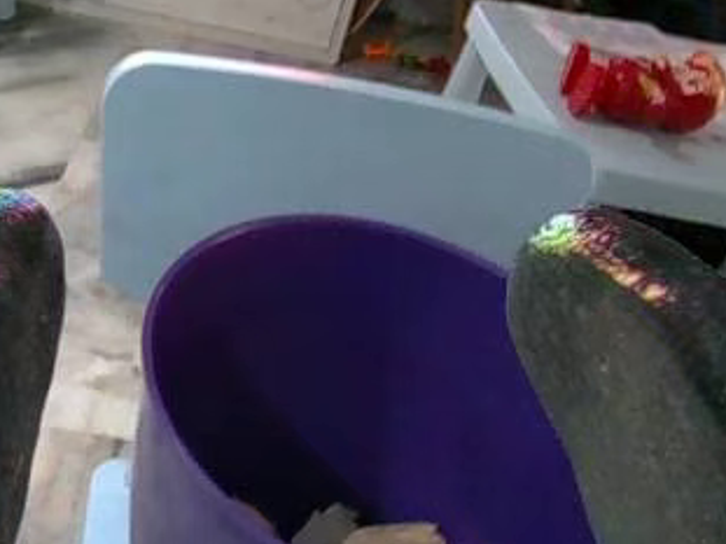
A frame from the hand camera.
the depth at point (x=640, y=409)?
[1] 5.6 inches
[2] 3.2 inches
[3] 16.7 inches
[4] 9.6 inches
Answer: 2
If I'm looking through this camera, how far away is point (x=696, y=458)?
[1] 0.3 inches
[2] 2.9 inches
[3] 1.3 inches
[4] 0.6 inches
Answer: 2
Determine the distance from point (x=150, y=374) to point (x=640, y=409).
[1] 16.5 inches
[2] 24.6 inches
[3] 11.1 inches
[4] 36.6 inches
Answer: 1
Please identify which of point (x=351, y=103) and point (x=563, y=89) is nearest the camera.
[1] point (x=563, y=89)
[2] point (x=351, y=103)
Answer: 2
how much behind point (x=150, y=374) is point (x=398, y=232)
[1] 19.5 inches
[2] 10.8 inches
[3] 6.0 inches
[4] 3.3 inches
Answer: 3
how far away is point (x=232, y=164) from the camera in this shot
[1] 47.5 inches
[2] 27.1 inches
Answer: 2
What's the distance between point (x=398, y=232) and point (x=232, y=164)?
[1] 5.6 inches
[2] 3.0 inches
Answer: 1
